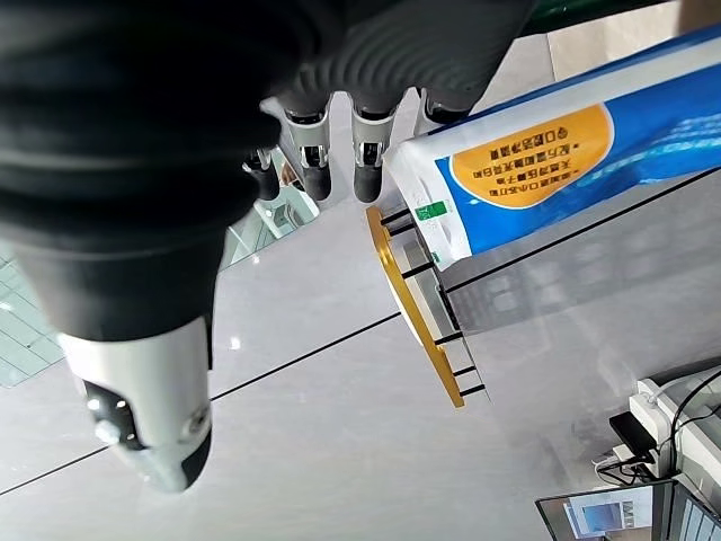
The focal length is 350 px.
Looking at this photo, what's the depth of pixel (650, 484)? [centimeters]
Around 58.4 cm.
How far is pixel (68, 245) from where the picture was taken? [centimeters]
Around 5.0 cm.
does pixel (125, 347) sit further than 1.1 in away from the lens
Yes.
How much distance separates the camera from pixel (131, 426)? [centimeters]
Around 7.2 cm.
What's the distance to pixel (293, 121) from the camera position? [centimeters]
Around 11.8 cm.
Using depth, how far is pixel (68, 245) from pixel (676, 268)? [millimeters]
Around 700 mm.
